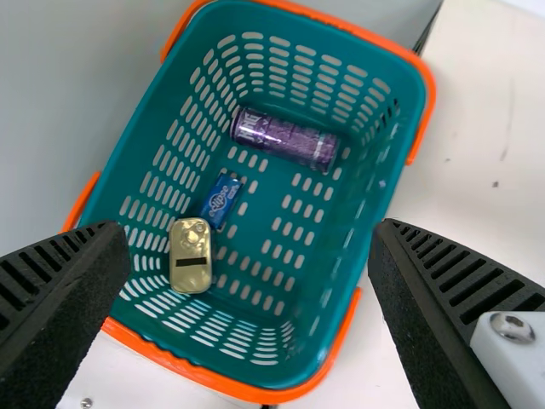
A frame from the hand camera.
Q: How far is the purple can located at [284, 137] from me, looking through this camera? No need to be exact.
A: The purple can located at [284, 137] has a depth from the camera of 47 cm.
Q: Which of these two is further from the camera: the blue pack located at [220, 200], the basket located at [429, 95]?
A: Between the blue pack located at [220, 200] and the basket located at [429, 95], the greater distance from the camera belongs to the blue pack.
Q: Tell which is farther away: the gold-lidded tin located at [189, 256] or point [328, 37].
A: Measured from the camera, the farther of the gold-lidded tin located at [189, 256] and point [328, 37] is the gold-lidded tin located at [189, 256].
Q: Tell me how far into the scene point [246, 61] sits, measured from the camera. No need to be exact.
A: The depth of point [246, 61] is 45 cm.
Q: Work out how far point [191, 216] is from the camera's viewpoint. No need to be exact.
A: From where the picture was taken, point [191, 216] is about 49 cm away.
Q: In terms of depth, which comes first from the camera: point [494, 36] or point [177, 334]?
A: From the camera's viewpoint, the closer of point [494, 36] and point [177, 334] is point [177, 334].
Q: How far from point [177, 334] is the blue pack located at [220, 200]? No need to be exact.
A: The 3D distance between the blue pack located at [220, 200] and point [177, 334] comes to 21 cm.
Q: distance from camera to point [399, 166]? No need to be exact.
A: The depth at point [399, 166] is 31 cm.
